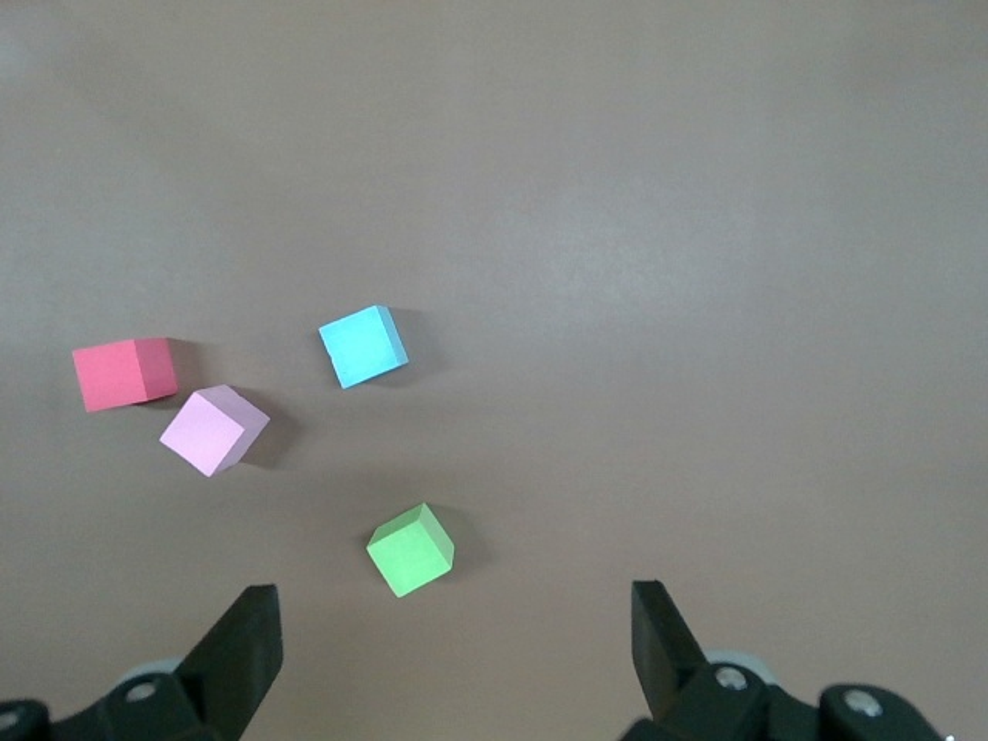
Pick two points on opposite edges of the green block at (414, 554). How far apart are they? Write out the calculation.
Physical size: about 6.9 cm
Endpoints: (393, 519), (430, 580)
Size in pixels = sqrt((430 - 393)^2 + (580 - 519)^2) = 71 px
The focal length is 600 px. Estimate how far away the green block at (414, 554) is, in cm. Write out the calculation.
Depth = focal length * physical size / size in pixels = 600 * 6.9 / 71 = 58.3 cm
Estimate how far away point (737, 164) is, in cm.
59.7
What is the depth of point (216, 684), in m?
0.115
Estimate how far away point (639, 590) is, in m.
0.143
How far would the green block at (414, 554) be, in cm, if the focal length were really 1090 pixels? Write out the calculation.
Depth = focal length * physical size / size in pixels = 1090 * 6.9 / 71 = 105.9 cm
